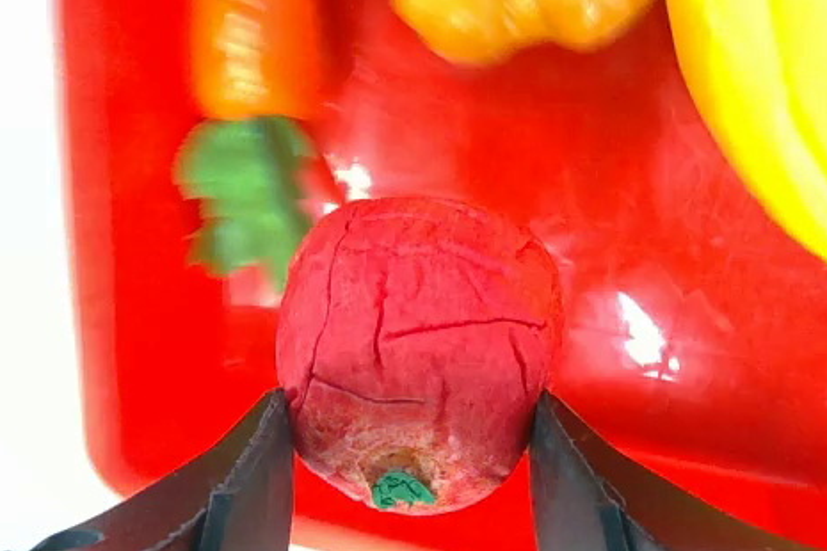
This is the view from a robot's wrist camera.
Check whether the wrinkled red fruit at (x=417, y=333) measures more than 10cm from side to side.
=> no
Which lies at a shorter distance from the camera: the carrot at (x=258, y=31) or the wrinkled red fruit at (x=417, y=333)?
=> The wrinkled red fruit is nearer.
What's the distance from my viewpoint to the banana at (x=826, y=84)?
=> 15.2cm or so.
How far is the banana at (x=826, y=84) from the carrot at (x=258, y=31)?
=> Around 14.6cm.
